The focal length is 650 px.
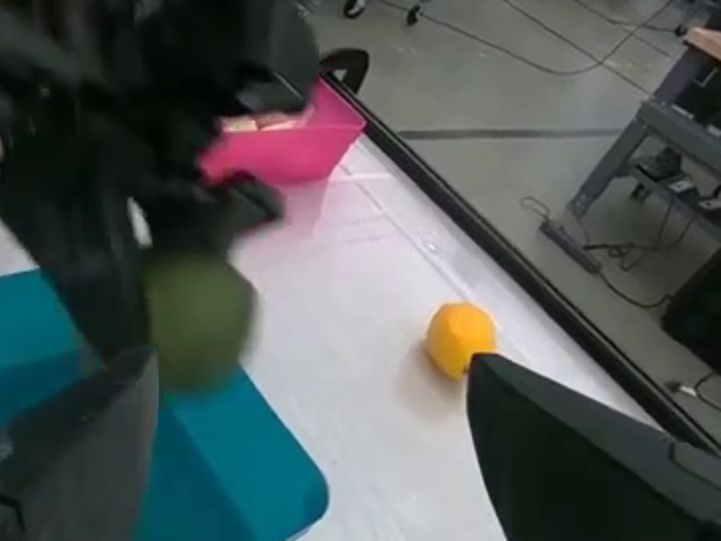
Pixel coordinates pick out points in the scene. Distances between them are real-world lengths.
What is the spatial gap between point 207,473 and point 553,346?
355 millimetres

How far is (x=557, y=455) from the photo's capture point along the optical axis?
0.283 feet

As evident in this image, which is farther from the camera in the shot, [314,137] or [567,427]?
[314,137]

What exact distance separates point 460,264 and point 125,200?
0.464 metres

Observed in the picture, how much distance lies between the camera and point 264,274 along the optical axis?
513 millimetres

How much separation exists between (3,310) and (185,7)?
7.53 inches

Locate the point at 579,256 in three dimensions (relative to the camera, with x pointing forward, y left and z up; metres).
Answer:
(2.649, -0.824, 0.055)

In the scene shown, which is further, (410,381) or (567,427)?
(410,381)

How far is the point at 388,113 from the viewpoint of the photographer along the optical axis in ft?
9.624

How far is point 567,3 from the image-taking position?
545.9 centimetres

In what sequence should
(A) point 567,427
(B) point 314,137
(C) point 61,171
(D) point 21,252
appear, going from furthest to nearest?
1. (B) point 314,137
2. (D) point 21,252
3. (C) point 61,171
4. (A) point 567,427

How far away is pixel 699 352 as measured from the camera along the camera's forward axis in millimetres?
2463

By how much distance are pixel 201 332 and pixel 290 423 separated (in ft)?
0.637

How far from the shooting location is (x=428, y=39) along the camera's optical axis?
3.989m

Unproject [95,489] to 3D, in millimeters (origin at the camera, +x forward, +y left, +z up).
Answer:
(69, 30, -25)

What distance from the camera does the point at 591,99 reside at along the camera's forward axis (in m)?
4.270

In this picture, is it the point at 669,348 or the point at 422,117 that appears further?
the point at 422,117

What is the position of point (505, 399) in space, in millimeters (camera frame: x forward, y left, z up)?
(98, -20, -19)

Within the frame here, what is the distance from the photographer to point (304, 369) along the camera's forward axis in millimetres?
456

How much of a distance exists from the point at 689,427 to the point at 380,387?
27.0 centimetres

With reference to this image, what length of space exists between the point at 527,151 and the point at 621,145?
48.2cm

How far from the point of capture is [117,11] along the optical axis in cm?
24.2

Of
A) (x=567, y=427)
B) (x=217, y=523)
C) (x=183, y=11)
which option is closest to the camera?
(x=567, y=427)
